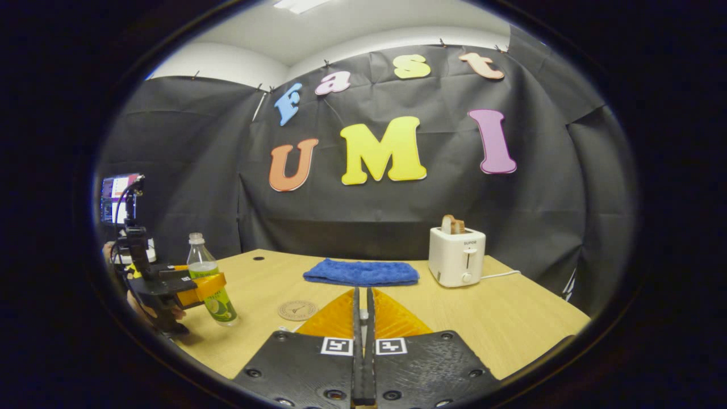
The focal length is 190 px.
nearer to lens (pixel (319, 268) / pixel (385, 88))	pixel (319, 268)
further back: pixel (339, 77) or pixel (264, 133)	pixel (264, 133)
farther one between pixel (376, 345) and pixel (402, 118)	pixel (402, 118)
direct distance pixel (339, 77)–pixel (480, 164) (centimeters)	97
